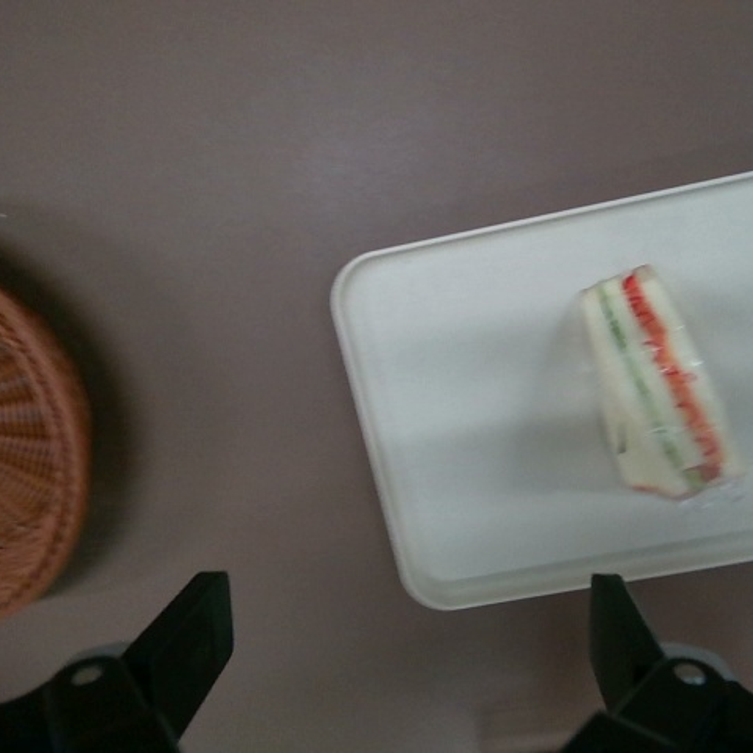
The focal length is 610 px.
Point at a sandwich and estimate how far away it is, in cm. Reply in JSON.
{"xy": [659, 386], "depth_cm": 34.7}
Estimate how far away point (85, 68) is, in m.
0.376
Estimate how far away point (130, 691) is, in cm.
10.0
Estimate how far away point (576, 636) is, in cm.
46.6
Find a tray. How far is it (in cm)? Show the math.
Pixel: (474, 392)
Opposite edges: (621, 199), (700, 569)
Size in the image = √((700 - 621)² + (569 - 199)²) = 378 px
True size ≈ 26.9 cm
Depth = focal length × true size / size in the image = 610 × 26.9 / 378 = 43.4 cm
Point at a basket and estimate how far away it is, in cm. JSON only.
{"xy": [2, 438], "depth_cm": 42.2}
